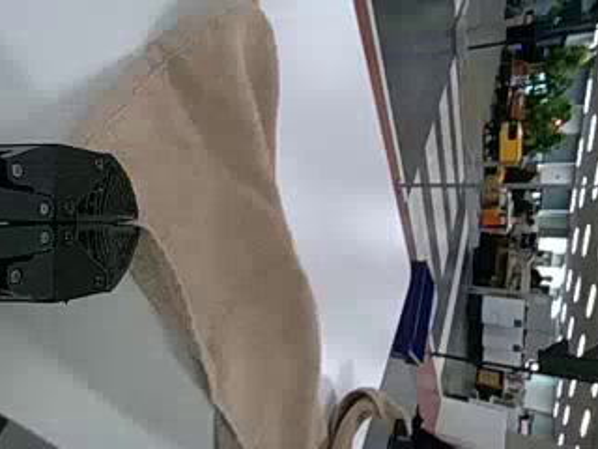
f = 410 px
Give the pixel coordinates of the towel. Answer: x=225, y=188
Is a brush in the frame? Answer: no
